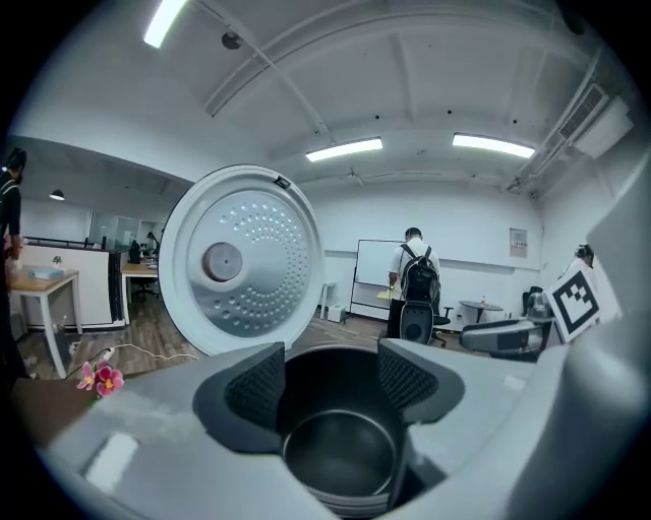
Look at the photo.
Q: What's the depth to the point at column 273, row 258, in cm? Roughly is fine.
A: The camera is 22 cm from the point at column 273, row 258.
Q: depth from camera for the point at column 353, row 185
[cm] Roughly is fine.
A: That's 331 cm.
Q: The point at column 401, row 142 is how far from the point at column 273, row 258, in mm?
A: Close to 3023 mm.
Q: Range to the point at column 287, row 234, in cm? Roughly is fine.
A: Maybe 24 cm.
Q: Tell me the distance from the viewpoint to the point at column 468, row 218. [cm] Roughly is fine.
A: The depth is 228 cm.
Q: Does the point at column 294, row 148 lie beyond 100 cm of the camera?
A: Yep
